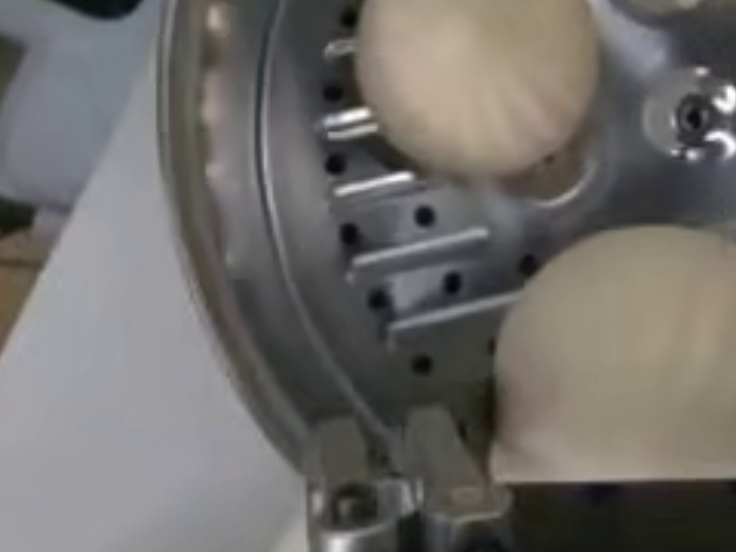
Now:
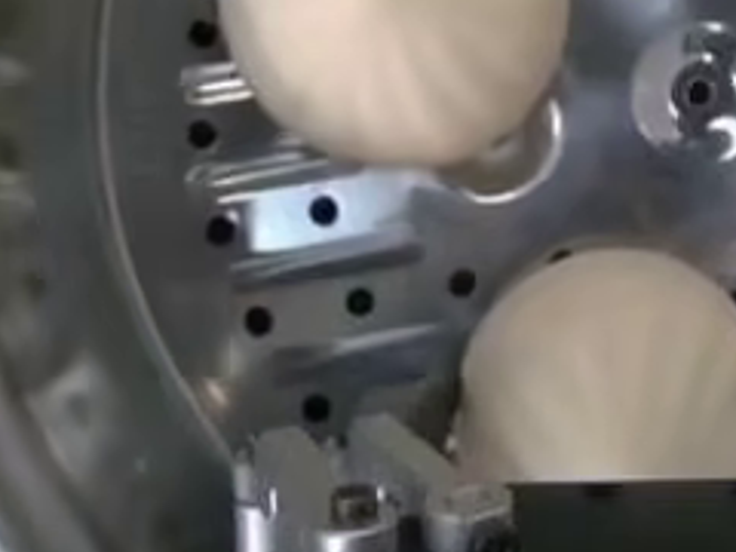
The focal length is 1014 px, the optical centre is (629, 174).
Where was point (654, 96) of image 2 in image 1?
[661, 120]
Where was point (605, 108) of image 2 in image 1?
[623, 133]
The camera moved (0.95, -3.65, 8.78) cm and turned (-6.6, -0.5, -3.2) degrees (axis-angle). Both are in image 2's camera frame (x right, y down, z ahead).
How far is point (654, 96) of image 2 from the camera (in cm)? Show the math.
In image 1: (661, 120)
Lens distortion: small
Without the rotation = (661, 120) rotated by (6.6, 0.5, 3.2) degrees = (677, 4)
Disparity in y = 4 − 96 = -92 px
Pixels from centre = 4 − 174 = -170 px
Depth = (focal length × move down − pixels from centre × move ahead) ÷ disparity = (1014 × (-3.65) − (-170) × 8.78) ÷ (-92) = (-3701.1 − (-1492.6)) ÷ (-92) = -2208.5 ÷ (-92) = 24.0 cm
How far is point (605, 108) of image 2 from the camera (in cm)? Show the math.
In image 1: (623, 133)
Lens distortion: small
Without the rotation = (623, 133) rotated by (6.6, 0.5, 3.2) degrees = (637, 15)
Disparity in y = 15 − 108 = -93 px
Pixels from centre = 15 − 174 = -159 px
Depth = (focal length × move down − pixels from centre × move ahead) ÷ disparity = (1014 × (-3.65) − (-159) × 8.78) ÷ (-93) = (-3701.1 − (-1396.02)) ÷ (-93) = -2305.08 ÷ (-93) = 24.8 cm
